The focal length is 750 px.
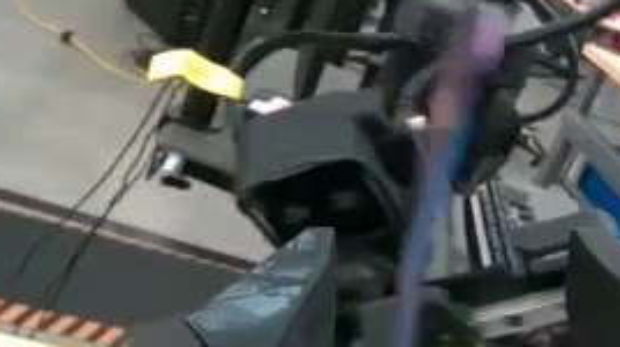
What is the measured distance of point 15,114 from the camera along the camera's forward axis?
9.872ft

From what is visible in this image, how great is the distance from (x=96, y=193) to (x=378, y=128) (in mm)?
2574

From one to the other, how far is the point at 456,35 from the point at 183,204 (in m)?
2.635

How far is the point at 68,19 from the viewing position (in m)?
4.002

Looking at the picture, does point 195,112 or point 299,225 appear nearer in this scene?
point 299,225

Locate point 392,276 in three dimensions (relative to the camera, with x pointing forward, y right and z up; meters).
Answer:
(0.267, 0.030, -0.036)

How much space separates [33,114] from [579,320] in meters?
3.174

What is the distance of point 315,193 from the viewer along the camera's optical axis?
259mm

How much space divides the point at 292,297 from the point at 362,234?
0.194m

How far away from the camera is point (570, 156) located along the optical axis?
3211 mm

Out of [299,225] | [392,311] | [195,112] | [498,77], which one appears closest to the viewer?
[392,311]

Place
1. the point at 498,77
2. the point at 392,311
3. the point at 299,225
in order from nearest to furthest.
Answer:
the point at 392,311, the point at 299,225, the point at 498,77

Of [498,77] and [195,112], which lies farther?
[195,112]

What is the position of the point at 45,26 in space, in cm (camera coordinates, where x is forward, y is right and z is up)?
(380.7, -129.6, 73.1)

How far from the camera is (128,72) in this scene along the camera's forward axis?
12.124 ft

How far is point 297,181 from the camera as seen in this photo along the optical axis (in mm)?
253

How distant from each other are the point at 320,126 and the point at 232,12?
31.97 inches

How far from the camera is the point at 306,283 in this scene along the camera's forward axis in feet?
0.284

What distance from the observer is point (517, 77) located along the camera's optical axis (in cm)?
29.8

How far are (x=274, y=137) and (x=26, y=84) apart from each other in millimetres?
3222

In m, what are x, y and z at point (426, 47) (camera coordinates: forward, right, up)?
(0.289, 0.046, 0.049)

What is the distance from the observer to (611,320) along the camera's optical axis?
0.086 metres
